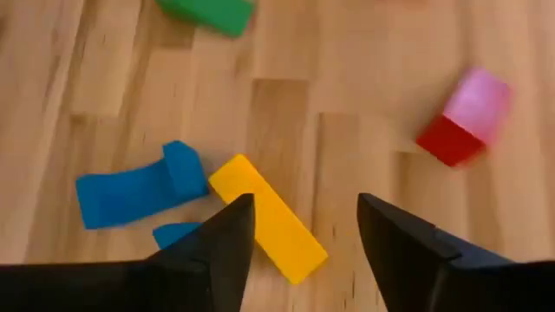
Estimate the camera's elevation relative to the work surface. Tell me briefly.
The camera is at 172mm.
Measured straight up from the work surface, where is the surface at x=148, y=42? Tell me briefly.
It's 0mm up.
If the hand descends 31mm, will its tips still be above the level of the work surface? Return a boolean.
true
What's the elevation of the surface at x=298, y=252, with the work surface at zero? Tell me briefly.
It's 16mm up.
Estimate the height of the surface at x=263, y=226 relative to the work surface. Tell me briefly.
It's 16mm up.
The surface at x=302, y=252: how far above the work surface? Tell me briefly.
Its height is 15mm.
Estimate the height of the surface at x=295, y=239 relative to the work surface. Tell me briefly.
It's 16mm up.
